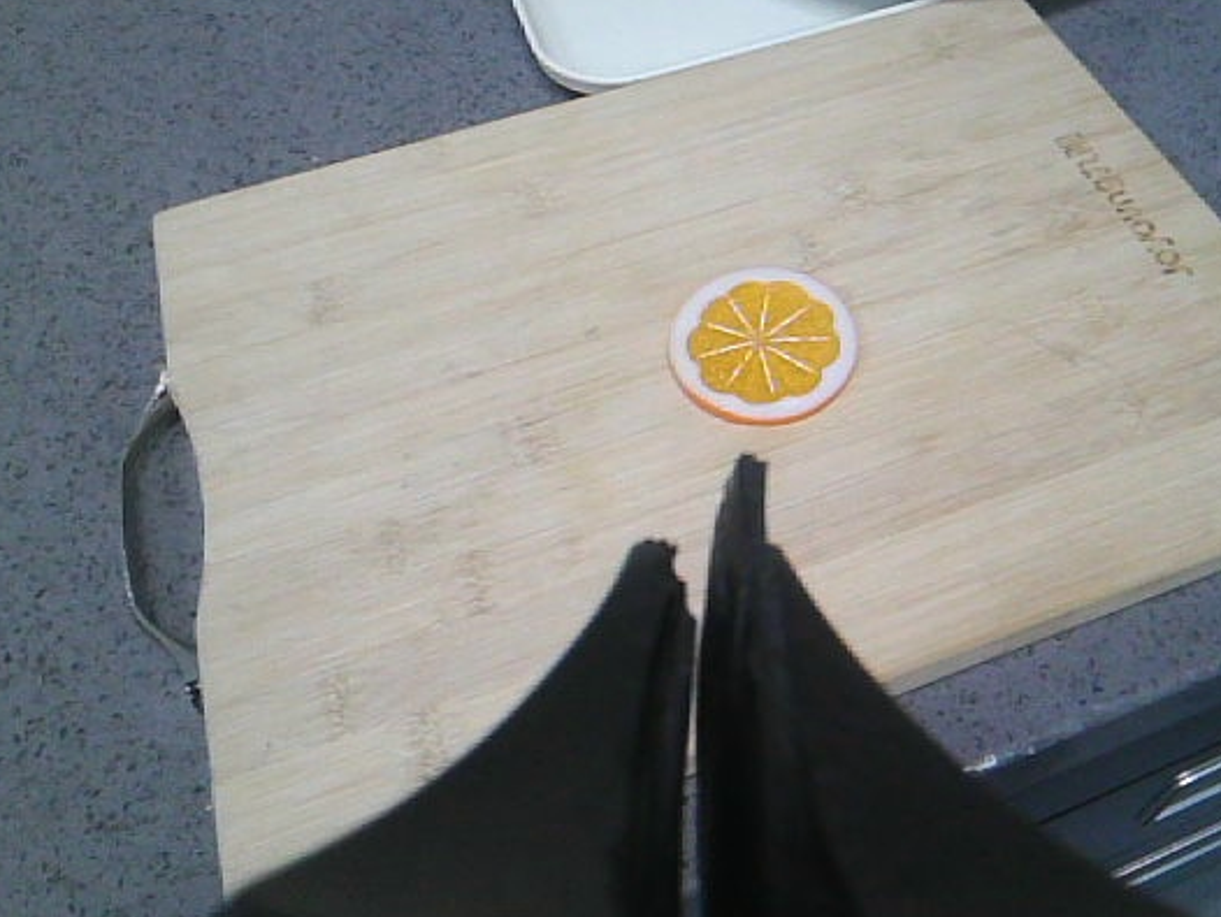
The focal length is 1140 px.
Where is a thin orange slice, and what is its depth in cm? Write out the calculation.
Position in the image: (764, 344)
Endpoints: (669, 345), (855, 345)
Size in pixels = 855 - 669 = 186 px
Actual size ≈ 5.6 cm
Depth = focal length · actual size / size in pixels = 1140 · 5.6 / 186 = 34.3 cm
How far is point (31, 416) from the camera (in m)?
0.360
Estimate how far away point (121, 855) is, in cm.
27.9
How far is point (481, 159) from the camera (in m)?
0.401
